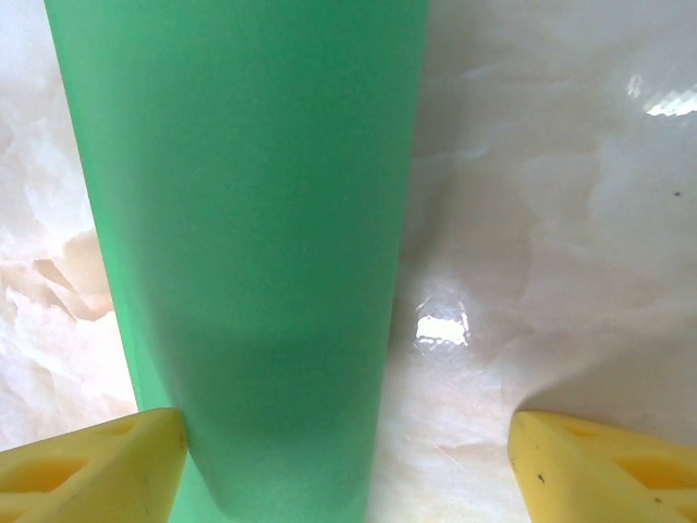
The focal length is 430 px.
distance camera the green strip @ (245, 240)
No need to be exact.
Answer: 3 inches
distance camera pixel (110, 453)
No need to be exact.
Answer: 3 inches
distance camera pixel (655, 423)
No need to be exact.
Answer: 3 inches
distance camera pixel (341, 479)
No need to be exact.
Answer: 4 inches
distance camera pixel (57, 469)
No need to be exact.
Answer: 3 inches
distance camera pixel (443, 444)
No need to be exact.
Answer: 4 inches
